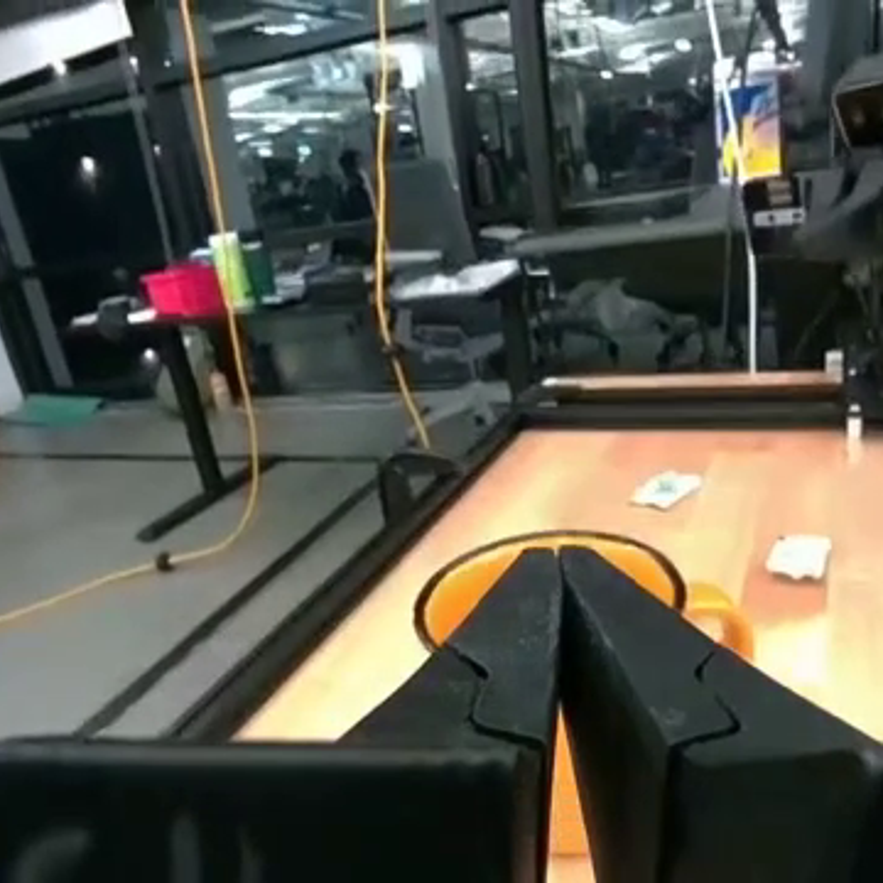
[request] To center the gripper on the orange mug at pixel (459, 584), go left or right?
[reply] Left
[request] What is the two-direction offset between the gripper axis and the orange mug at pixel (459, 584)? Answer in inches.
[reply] 0.9 inches left / 5.0 inches down
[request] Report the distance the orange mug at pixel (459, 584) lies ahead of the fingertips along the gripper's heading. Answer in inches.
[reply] 8.7 inches
